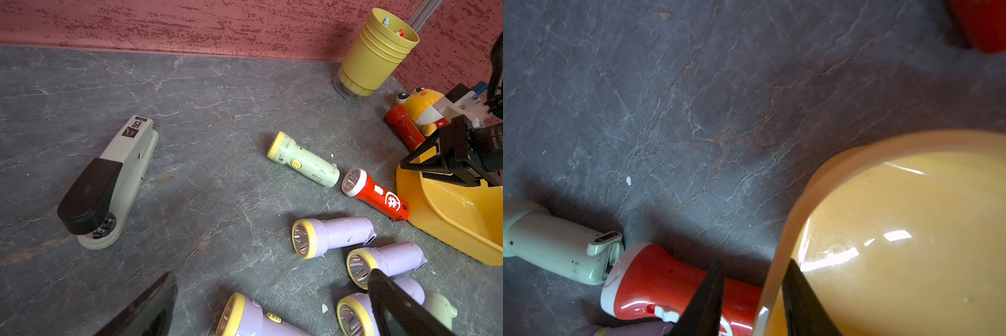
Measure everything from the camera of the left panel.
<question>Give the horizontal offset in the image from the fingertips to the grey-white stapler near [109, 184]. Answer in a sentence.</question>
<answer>The side-to-side move that centers the gripper on the grey-white stapler near [109, 184] is 15.5 cm left.</answer>
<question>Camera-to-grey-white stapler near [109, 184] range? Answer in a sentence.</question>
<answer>Along the camera's viewing axis, the grey-white stapler near [109, 184] is 18.4 cm out.</answer>
